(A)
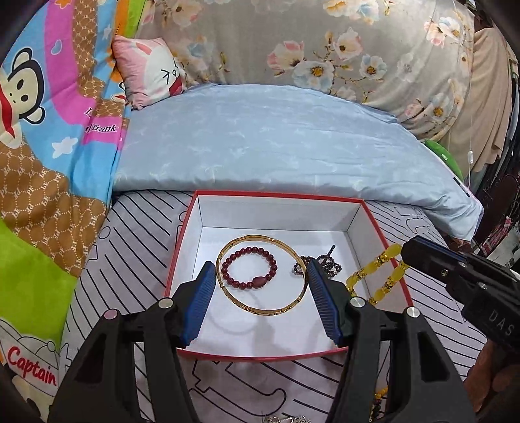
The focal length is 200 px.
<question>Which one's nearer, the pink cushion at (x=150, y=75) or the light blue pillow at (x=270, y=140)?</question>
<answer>the light blue pillow</answer>
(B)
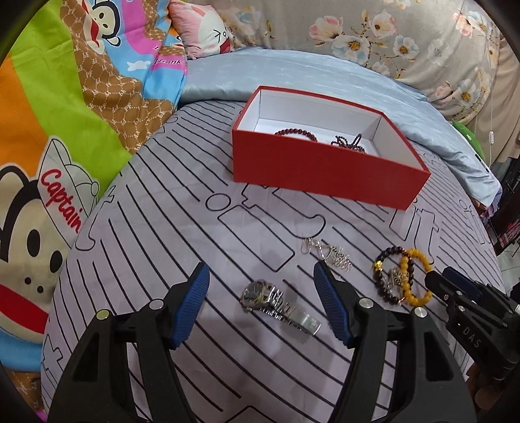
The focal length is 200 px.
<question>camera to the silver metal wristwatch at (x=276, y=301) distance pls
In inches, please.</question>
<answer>5.1 inches</answer>
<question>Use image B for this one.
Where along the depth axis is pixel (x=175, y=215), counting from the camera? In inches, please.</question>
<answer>7.3 inches</answer>
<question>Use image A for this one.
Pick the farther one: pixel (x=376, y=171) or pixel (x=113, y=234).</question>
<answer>pixel (x=376, y=171)</answer>
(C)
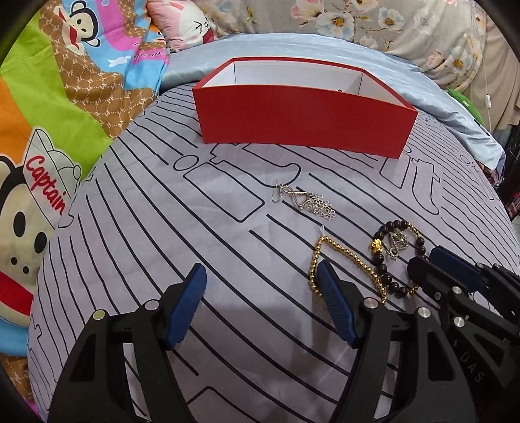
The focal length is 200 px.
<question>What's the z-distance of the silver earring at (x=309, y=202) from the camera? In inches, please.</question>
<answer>6.0 inches</answer>
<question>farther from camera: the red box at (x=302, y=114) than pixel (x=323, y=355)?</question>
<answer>yes</answer>
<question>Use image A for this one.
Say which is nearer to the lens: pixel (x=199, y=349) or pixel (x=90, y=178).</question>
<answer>pixel (x=199, y=349)</answer>
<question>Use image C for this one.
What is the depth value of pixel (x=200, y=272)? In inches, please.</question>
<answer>4.2 inches</answer>
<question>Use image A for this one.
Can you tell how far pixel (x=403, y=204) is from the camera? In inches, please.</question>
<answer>14.7 inches</answer>
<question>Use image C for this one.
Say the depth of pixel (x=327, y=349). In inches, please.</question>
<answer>3.5 inches</answer>
